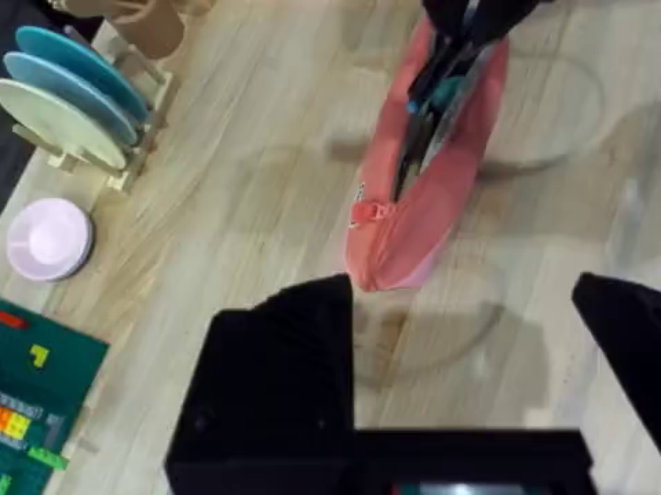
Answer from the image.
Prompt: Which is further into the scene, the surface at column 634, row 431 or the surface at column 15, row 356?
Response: the surface at column 15, row 356

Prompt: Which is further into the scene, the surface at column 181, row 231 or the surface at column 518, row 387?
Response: the surface at column 181, row 231

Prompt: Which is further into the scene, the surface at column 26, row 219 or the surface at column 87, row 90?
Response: the surface at column 26, row 219

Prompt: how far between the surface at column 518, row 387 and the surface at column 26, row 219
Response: 47.1 cm

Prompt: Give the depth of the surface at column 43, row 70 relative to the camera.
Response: 39.5 cm

